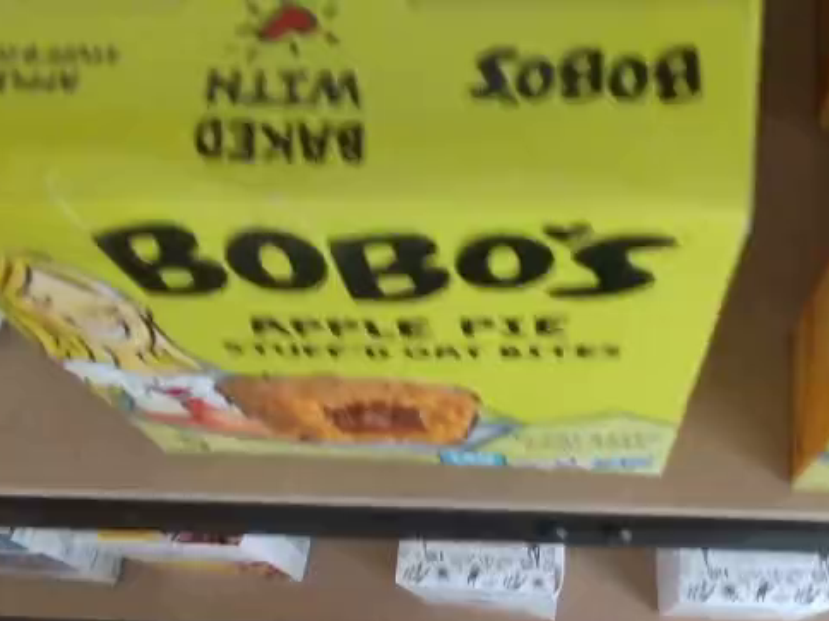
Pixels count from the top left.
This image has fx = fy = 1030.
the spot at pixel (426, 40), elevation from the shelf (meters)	0.15
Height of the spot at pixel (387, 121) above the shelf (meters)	0.15
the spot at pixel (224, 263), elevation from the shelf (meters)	0.13
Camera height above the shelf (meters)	0.30
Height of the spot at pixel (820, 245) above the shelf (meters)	0.00
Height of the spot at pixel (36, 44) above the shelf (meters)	0.15
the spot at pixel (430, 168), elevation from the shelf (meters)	0.15
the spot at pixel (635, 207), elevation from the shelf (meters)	0.15
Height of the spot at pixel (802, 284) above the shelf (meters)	0.00
